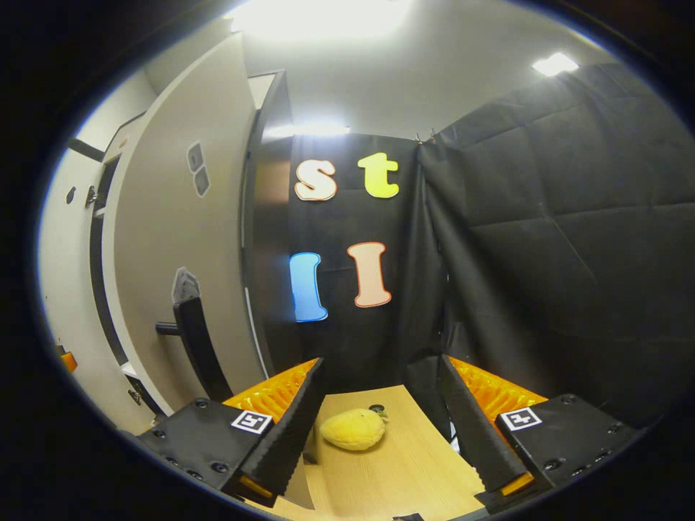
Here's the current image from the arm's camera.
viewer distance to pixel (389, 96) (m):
1.532
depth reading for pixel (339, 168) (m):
1.026
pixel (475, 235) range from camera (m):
0.721
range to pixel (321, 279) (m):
0.949
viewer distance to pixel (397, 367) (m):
1.001
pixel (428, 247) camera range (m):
1.008
